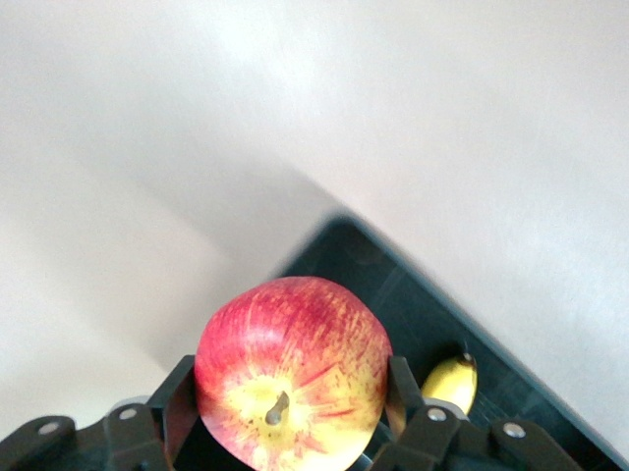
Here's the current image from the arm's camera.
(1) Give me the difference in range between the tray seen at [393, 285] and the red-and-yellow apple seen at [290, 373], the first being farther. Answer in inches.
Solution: 8.3 inches
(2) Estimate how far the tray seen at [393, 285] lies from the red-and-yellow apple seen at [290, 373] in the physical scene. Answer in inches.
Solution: 8.9 inches
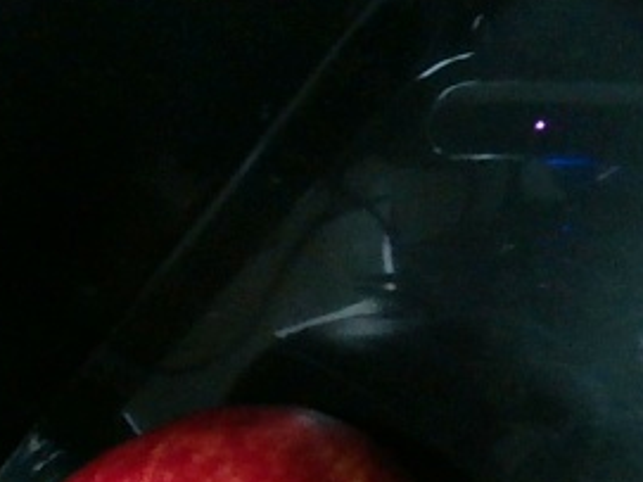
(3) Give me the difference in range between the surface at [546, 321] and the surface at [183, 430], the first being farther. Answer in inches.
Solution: 1.1 inches
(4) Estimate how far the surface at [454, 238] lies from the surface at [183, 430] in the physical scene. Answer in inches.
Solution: 2.5 inches
